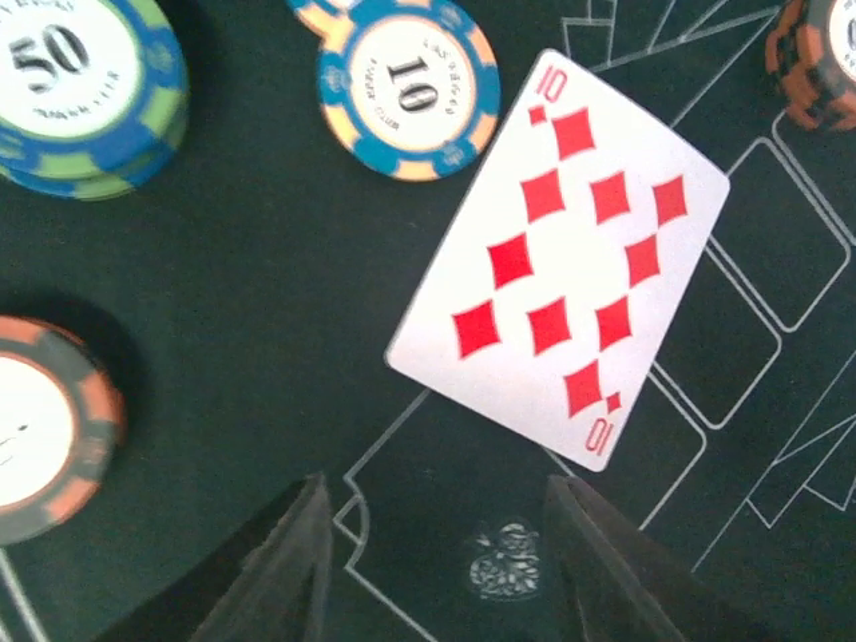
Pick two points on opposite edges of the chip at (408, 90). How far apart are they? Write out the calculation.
Physical span ≈ 4.0 cm
Opposite edges: (318, 90), (499, 90)
Span in the image = 499 - 318 = 181 px
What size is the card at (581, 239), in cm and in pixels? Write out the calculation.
Physical span ≈ 8.5 cm
Opposite edges: (491, 417), (647, 113)
Span in the image = √((647 - 491)² + (417 - 113)²) = 342 px
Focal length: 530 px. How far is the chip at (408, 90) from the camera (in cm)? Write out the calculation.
Depth = focal length × physical span / span in the image = 530 × 4.0 / 181 = 11.7 cm
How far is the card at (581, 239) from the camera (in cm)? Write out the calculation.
Depth = focal length × physical span / span in the image = 530 × 8.5 / 342 = 13.2 cm
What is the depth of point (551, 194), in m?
0.123
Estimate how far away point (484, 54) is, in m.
0.115
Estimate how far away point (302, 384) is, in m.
0.111
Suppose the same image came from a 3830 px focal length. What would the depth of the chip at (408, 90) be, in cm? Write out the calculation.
Depth = focal length × physical span / span in the image = 3830 × 4.0 / 181 = 84.6 cm
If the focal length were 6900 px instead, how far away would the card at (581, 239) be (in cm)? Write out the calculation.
Depth = focal length × physical span / span in the image = 6900 × 8.5 / 342 = 171.5 cm
